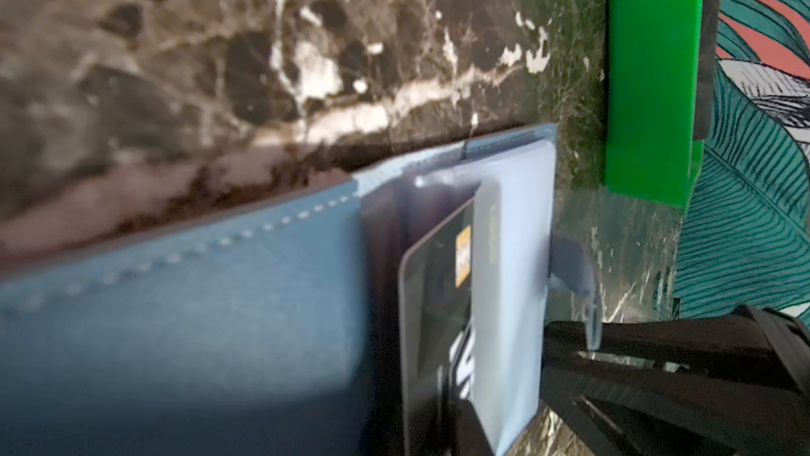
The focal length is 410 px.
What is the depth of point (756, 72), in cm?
60.3
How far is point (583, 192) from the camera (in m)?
0.205
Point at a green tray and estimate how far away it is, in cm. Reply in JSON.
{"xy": [665, 5], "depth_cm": 18.8}
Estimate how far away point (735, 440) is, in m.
0.124
